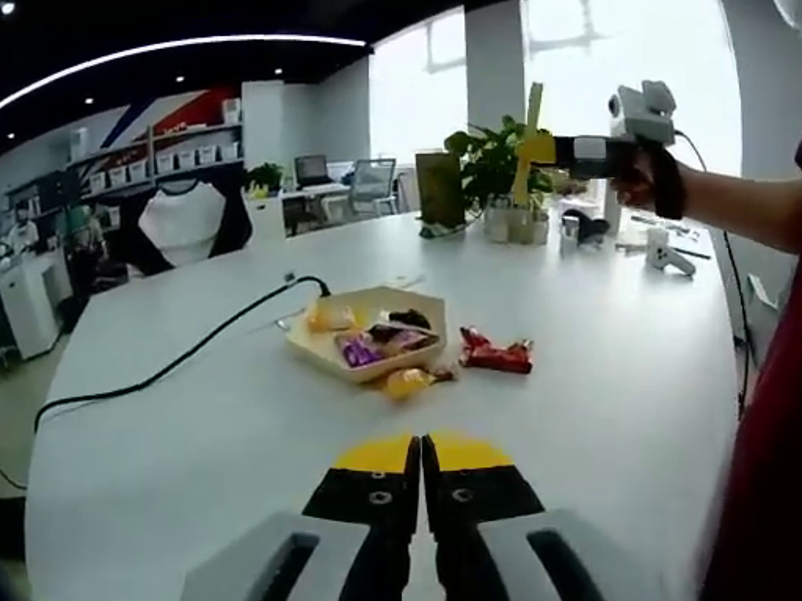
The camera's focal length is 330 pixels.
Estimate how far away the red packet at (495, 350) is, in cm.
40.3
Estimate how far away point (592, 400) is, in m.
0.302
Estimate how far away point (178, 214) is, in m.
0.833
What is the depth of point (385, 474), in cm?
8.3
